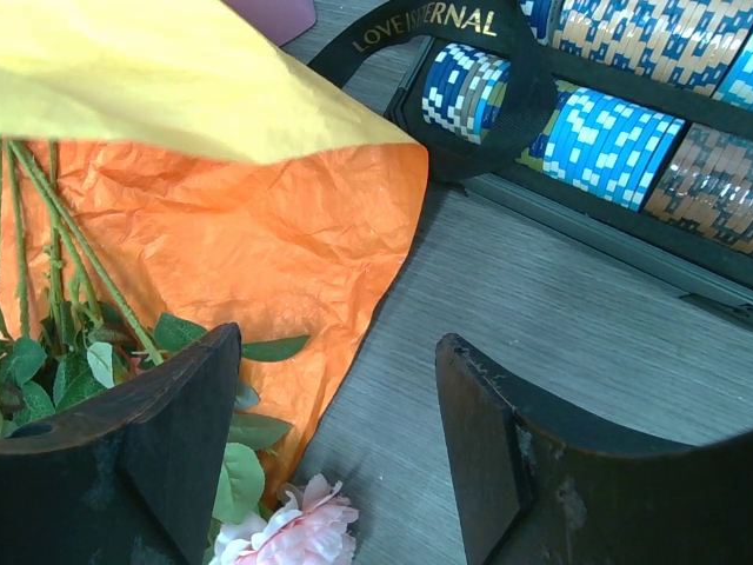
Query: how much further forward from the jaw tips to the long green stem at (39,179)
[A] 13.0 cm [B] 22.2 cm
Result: B
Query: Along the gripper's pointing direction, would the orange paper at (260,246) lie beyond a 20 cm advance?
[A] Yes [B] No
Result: B
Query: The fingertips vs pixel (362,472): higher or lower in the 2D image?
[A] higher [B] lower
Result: A
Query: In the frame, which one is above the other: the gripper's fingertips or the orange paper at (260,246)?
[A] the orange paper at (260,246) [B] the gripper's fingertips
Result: A
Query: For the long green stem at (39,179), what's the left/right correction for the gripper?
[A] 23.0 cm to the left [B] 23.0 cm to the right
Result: A
